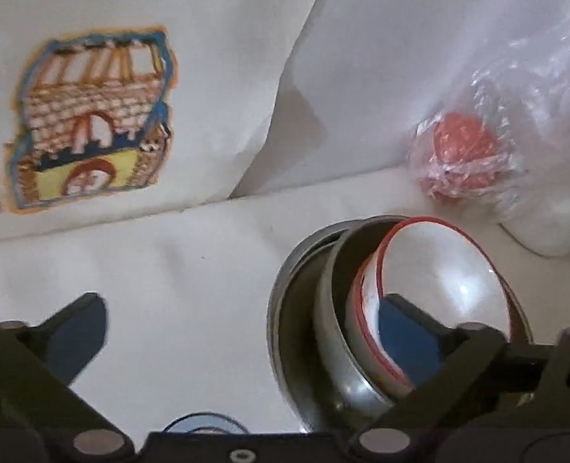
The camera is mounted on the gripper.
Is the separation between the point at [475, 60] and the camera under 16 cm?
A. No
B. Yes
A.
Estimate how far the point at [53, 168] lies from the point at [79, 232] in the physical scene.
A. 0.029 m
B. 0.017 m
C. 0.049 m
C.
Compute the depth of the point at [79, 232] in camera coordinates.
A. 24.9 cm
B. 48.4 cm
A.
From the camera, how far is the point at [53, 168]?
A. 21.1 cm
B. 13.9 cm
A.
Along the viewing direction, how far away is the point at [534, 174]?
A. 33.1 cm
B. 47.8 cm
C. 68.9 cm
A.
